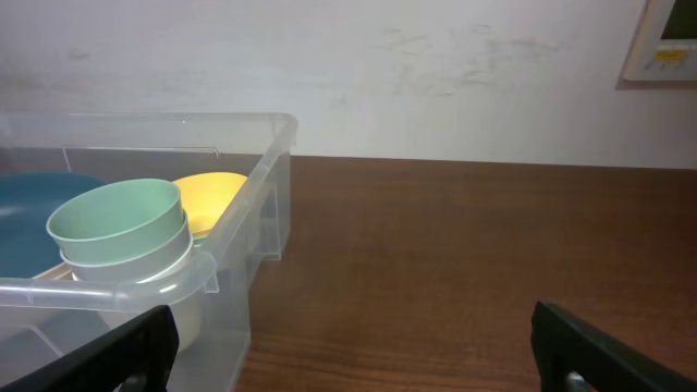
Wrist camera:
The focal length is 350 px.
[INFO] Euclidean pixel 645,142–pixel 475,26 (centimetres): 33.4
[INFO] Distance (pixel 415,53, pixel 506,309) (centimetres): 39.0
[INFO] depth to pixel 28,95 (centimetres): 64.4
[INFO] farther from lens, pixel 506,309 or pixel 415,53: pixel 415,53
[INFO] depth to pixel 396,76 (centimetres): 55.7
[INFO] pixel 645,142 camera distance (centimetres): 55.8
